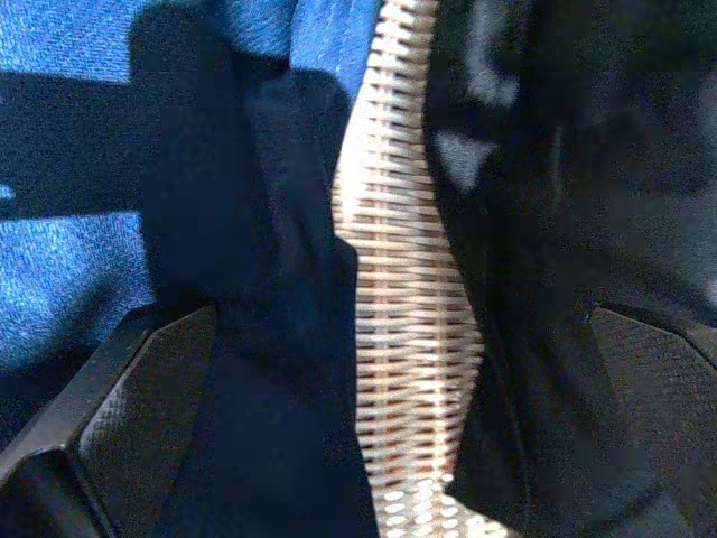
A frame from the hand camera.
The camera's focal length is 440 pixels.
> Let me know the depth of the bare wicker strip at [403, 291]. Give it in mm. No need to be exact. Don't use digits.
one hundred forty millimetres
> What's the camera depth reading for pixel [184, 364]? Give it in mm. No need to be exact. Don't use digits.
eighty-nine millimetres
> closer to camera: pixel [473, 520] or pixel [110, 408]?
pixel [110, 408]
